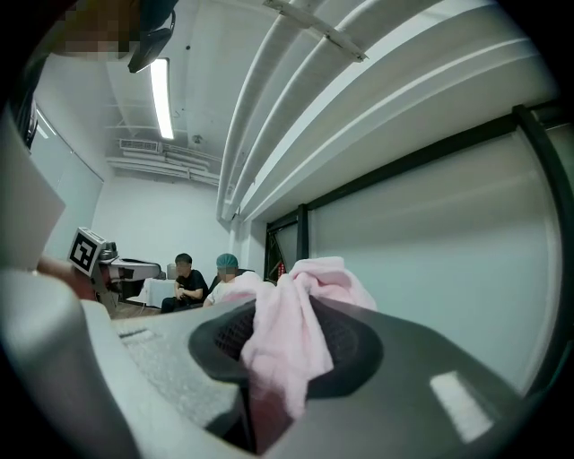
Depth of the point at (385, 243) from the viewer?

0.7 m

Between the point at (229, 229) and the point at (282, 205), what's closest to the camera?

the point at (282, 205)

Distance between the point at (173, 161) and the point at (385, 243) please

3.4 m

